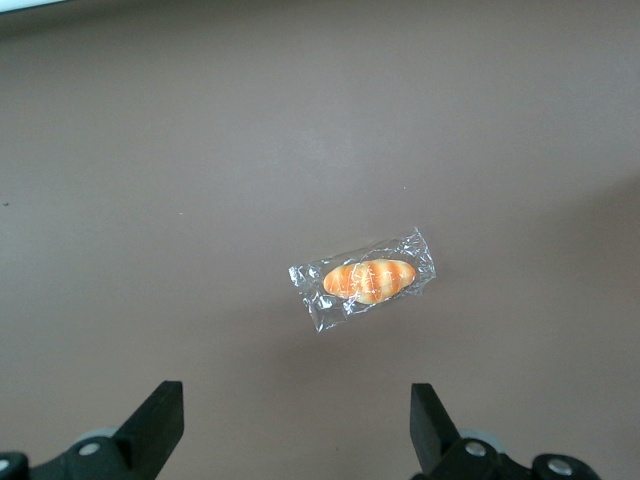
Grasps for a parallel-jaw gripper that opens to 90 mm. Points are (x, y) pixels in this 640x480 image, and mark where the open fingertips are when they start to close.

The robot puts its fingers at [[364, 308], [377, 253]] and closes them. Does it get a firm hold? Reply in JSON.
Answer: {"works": true}

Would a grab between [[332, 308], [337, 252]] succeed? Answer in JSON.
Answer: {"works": false, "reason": "slips"}

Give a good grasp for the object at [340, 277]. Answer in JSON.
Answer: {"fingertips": [[372, 252], [374, 311]]}

